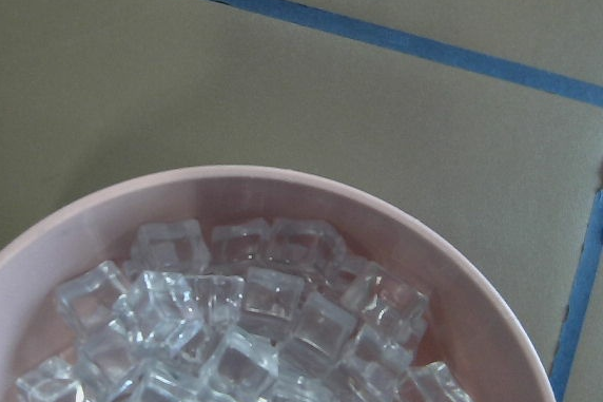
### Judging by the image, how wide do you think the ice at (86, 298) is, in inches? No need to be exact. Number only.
1

